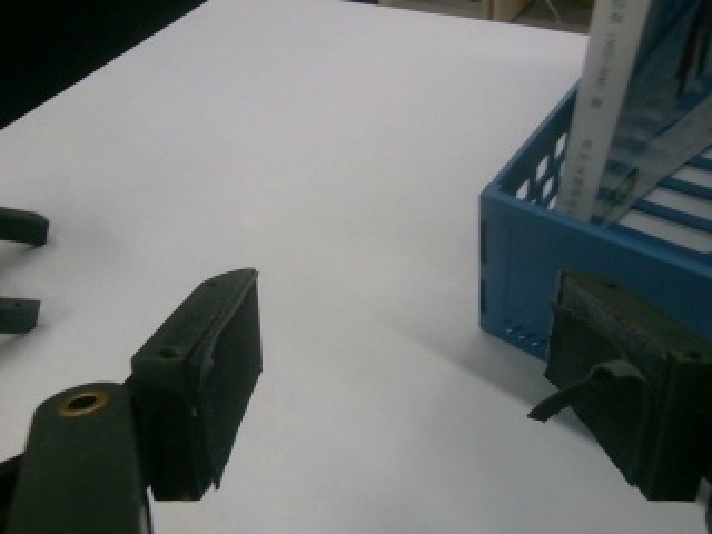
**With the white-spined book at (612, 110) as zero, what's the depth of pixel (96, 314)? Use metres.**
0.120

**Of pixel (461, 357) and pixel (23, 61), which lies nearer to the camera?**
pixel (461, 357)

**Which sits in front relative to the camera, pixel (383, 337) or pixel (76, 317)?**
pixel (383, 337)

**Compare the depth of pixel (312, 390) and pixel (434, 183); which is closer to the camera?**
pixel (312, 390)

